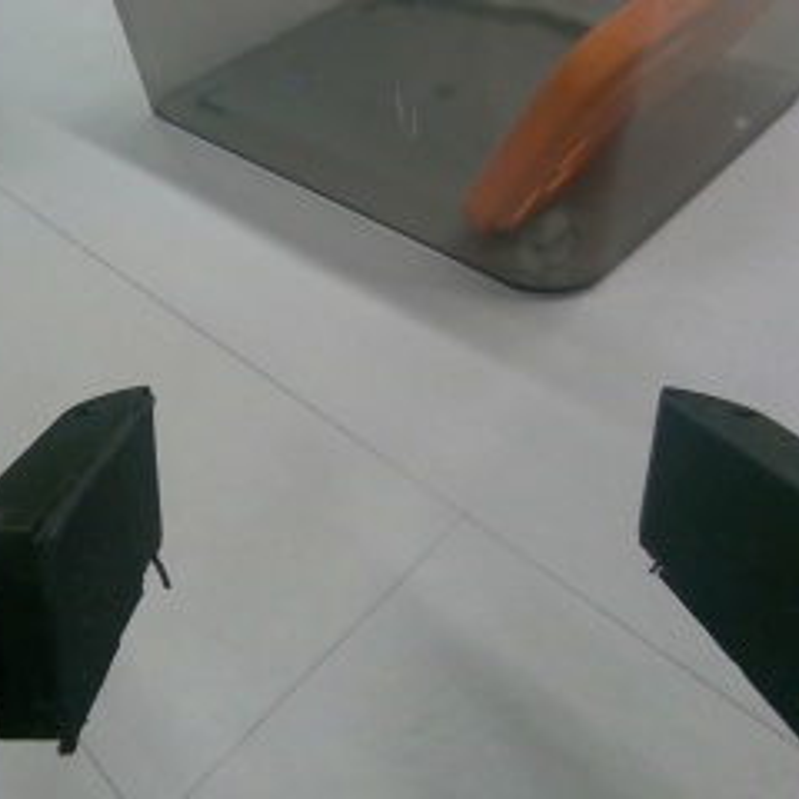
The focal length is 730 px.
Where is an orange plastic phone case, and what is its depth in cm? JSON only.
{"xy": [660, 41], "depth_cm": 16.5}
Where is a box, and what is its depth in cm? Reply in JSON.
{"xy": [501, 174], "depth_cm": 19.6}
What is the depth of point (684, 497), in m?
0.091
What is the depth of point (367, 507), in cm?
17.6
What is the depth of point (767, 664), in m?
0.077
